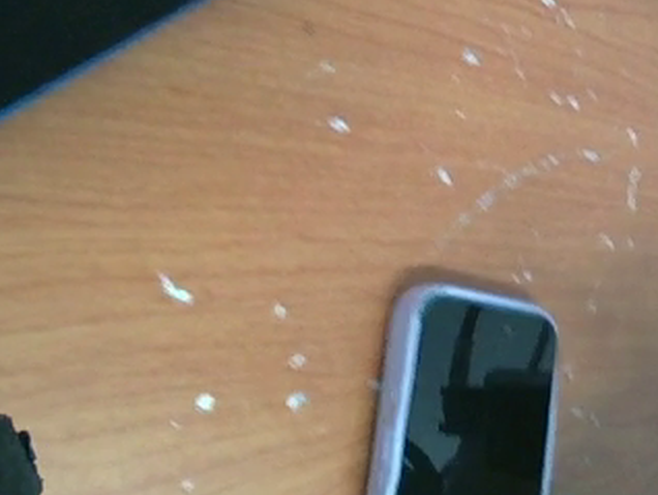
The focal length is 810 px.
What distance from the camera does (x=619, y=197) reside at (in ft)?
1.139

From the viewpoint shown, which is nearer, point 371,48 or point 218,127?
point 218,127

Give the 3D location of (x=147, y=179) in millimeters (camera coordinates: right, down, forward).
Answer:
(-47, -18, 214)

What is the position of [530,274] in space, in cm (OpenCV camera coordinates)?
(7.8, 1.0, 31.0)

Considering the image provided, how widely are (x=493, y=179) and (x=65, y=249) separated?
6.23 inches

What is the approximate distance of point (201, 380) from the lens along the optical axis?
0.225 m

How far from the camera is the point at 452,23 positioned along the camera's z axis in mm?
282

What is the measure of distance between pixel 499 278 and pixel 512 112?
6.3cm

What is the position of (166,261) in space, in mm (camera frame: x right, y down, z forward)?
(-42, 3, 218)

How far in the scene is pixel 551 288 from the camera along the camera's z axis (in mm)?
318

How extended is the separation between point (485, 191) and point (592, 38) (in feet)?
0.325

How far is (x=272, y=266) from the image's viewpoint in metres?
0.238

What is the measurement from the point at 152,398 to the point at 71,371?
0.90 inches

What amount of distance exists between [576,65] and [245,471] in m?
0.209

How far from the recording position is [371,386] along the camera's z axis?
261 millimetres

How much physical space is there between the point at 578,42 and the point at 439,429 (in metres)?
0.173

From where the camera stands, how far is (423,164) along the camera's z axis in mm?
274

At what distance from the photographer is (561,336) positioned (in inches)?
12.66

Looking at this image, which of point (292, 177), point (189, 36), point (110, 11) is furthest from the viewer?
point (292, 177)

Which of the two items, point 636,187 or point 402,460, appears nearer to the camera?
point 402,460

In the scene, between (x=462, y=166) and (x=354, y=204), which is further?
(x=462, y=166)

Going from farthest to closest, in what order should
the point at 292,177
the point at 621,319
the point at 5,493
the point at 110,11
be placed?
the point at 621,319, the point at 292,177, the point at 110,11, the point at 5,493

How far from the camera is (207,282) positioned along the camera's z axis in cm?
22.6
